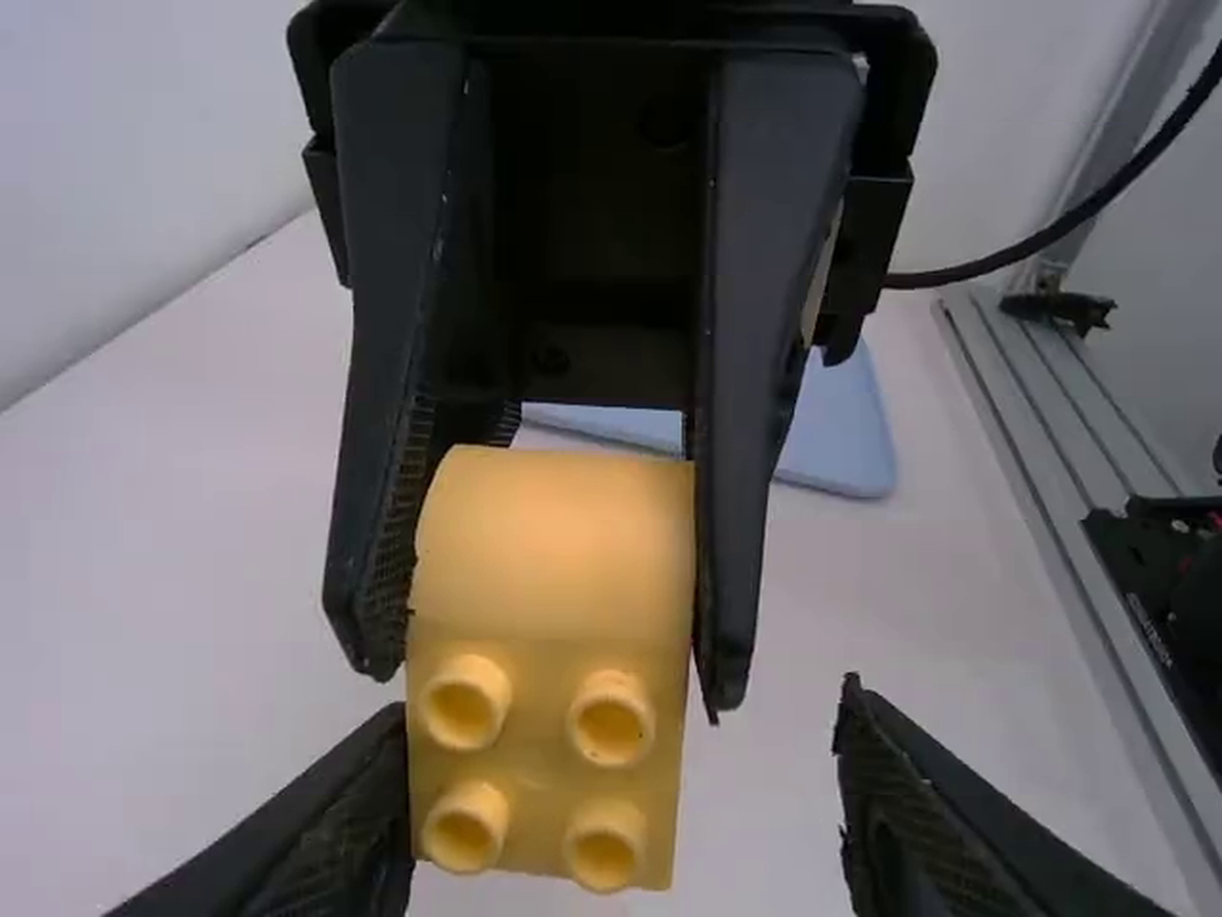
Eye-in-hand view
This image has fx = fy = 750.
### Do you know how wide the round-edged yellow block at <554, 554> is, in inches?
Around 1.2 inches, I'd say.

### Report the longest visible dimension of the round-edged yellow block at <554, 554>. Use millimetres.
47 millimetres end to end.

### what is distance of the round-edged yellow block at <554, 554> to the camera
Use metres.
That's 0.078 metres.

